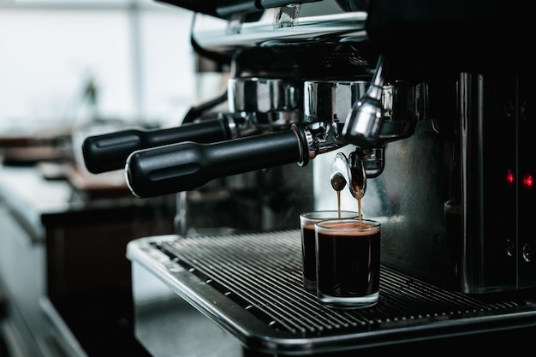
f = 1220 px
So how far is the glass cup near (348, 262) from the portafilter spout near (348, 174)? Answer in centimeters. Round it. About 7 cm, straight-line.
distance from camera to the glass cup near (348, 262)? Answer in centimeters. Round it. Depth: 84 cm.
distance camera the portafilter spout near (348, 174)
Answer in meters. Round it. That's 0.88 m.
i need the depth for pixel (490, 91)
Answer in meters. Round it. About 0.85 m from the camera.
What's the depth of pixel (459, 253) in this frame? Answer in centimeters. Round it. About 87 cm.
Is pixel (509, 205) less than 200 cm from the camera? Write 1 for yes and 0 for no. 1
